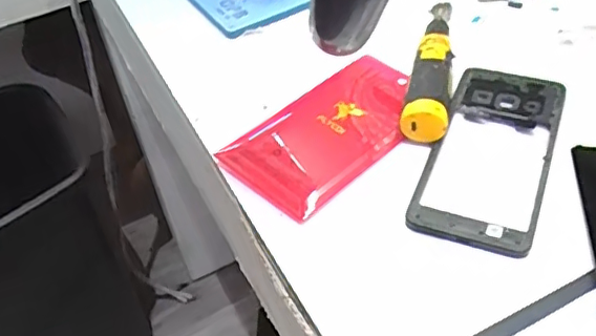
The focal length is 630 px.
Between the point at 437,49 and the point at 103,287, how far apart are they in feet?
3.135

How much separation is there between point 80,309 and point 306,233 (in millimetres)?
962

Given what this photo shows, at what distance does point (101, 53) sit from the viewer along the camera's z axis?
104.1 centimetres

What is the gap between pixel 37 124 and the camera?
3.363 feet

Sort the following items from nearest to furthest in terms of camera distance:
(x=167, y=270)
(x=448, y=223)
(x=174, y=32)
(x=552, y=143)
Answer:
1. (x=448, y=223)
2. (x=552, y=143)
3. (x=174, y=32)
4. (x=167, y=270)

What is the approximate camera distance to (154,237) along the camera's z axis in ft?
4.605

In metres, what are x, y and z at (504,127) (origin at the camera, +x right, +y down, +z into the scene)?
(0.145, -0.028, 0.443)

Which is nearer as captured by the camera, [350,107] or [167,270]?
[350,107]

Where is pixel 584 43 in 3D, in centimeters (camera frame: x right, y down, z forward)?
(22.0, -9.5, 48.2)

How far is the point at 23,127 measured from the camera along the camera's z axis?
3.350ft

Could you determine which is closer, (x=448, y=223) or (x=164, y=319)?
(x=448, y=223)

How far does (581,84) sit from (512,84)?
0.156 ft

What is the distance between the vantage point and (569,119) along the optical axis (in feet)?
1.434

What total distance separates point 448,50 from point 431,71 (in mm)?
39

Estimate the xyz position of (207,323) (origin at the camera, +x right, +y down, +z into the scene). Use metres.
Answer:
(-0.181, 0.311, 1.258)

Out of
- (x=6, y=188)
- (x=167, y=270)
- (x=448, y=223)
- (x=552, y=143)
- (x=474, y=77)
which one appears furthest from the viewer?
(x=167, y=270)

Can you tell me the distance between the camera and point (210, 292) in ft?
4.232

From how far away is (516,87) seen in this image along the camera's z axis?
46.5cm

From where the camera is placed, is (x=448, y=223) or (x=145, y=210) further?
(x=145, y=210)

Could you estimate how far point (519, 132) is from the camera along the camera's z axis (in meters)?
0.438

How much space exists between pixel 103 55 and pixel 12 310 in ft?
1.430

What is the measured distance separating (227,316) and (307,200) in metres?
0.910

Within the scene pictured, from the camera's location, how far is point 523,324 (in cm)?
33.4
